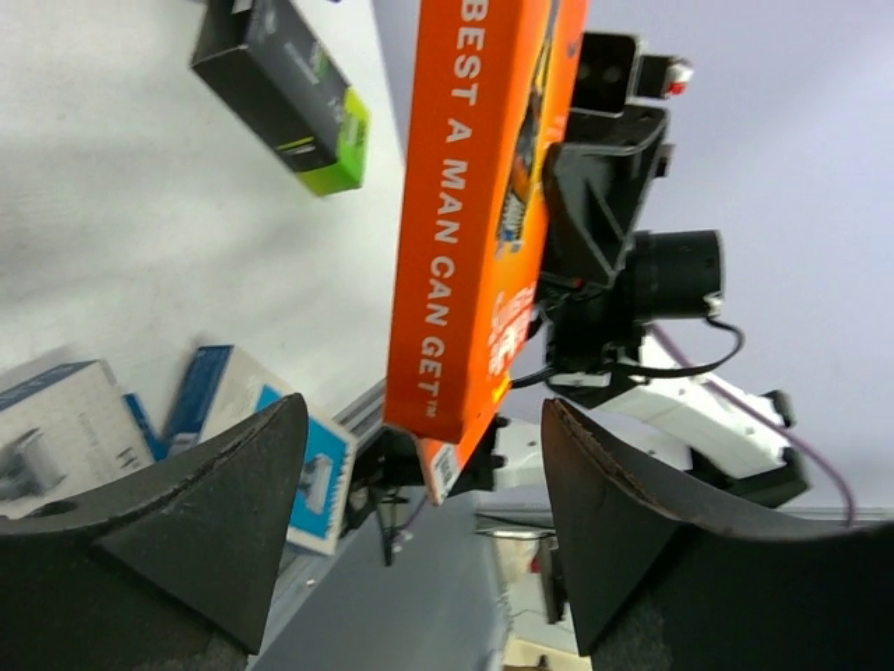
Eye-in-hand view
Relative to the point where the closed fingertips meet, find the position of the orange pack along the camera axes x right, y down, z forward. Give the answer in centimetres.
(1.7, -8.0, -2.6)
